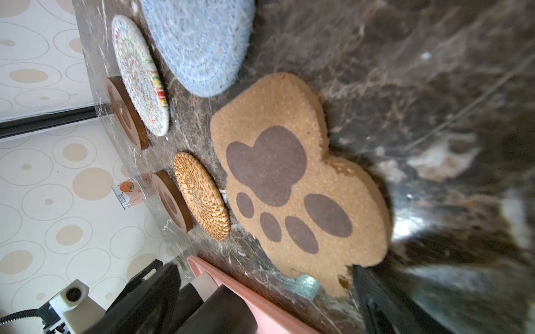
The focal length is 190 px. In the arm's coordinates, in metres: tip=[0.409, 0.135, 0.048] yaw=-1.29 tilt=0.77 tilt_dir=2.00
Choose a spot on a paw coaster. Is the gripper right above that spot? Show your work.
Paw coaster: pixel (305, 199)
Where the gripper would land: (298, 235)
Offset right in the image ~ 0.000 m
Offset up in the image ~ 0.027 m
Image right, in the arm's axes = (cos(yaw), sin(yaw)) = (cos(-1.29), sin(-1.29)) = (0.277, -0.961)
Image up, in the arm's axes = (-sin(yaw), cos(yaw)) = (0.961, 0.277)
Move = offset right * image right + offset up * image up = 0.000 * (0.277, -0.961) + 0.027 * (0.961, 0.277) = (0.026, 0.007) m
New position = tip + move = (0.409, 0.135) + (0.026, 0.007) = (0.435, 0.142) m
Length of the move = sqrt(0.026**2 + 0.007**2) = 0.027 m
Lined up (within 0.02 m)? 0.027 >= 0.02, so no
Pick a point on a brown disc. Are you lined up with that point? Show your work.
Brown disc: pixel (199, 190)
Where the gripper would land: (298, 235)
Offset right in the image ~ -0.126 m
Offset up in the image ~ -0.039 m, ignoring height (the point only appears above the landing spot because of the viewpoint)
Image right, in the arm's axes = (cos(yaw), sin(yaw)) = (cos(-1.29), sin(-1.29)) = (0.277, -0.961)
Image up, in the arm's axes = (-sin(yaw), cos(yaw)) = (0.961, 0.277)
Move = offset right * image right + offset up * image up = -0.126 * (0.277, -0.961) + (-0.039) * (0.961, 0.277) = (-0.072, 0.110) m
New position = tip + move = (0.409, 0.135) + (-0.072, 0.110) = (0.337, 0.245) m
Length of the move = sqrt((-0.072)**2 + 0.110**2) = 0.131 m
Lined up (within 0.02 m)? 0.131 >= 0.02, so no
